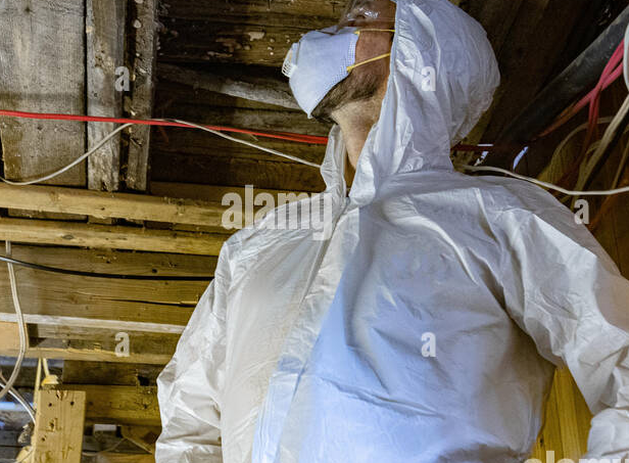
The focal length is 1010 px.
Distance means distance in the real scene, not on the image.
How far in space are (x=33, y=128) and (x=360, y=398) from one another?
1156 mm

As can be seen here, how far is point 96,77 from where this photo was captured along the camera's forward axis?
2.08m

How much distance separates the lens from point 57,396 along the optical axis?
2.92 metres

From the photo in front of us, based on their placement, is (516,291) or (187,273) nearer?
(516,291)

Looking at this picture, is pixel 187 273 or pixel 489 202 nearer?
pixel 489 202

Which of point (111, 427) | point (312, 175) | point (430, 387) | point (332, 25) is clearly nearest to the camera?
point (430, 387)

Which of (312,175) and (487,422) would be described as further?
(312,175)

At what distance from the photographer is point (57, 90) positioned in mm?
2127

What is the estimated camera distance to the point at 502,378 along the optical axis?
1.57 meters

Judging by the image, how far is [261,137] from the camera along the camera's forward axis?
8.64ft

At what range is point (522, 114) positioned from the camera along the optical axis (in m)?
2.20

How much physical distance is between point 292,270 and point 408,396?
17.0 inches

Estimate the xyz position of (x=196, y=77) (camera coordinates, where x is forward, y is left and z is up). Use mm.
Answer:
(2448, 286, 372)

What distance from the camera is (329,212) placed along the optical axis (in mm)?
1913

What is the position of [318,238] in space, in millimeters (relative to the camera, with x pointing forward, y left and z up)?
(1864, -6, -14)

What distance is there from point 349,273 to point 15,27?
83 cm

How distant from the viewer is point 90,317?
2.76 m

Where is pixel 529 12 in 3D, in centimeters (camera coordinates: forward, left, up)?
(207, -43, 44)

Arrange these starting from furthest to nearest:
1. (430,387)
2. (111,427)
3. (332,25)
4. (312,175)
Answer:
(111,427) > (312,175) > (332,25) > (430,387)

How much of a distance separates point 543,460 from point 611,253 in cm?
51

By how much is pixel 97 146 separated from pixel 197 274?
629mm

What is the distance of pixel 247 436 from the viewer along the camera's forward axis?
1.65m

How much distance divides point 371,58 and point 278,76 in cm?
57
